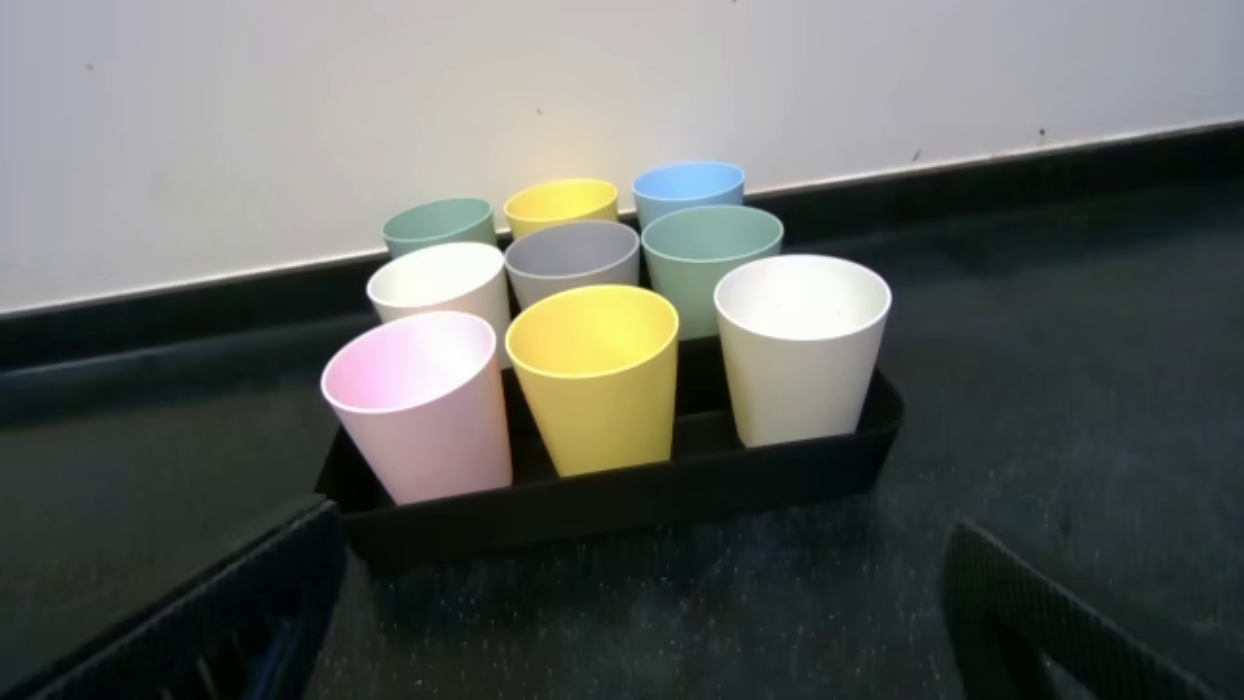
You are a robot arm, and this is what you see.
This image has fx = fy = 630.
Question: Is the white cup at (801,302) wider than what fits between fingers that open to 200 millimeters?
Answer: Nope

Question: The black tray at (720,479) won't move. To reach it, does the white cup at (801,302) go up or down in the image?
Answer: down

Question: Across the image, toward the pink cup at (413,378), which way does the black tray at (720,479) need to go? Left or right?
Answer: left

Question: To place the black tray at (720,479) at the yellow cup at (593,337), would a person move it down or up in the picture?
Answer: up

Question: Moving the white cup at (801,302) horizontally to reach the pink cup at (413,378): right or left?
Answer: left

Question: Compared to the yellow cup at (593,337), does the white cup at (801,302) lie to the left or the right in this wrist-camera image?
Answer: right

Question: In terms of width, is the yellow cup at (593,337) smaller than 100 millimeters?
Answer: Yep

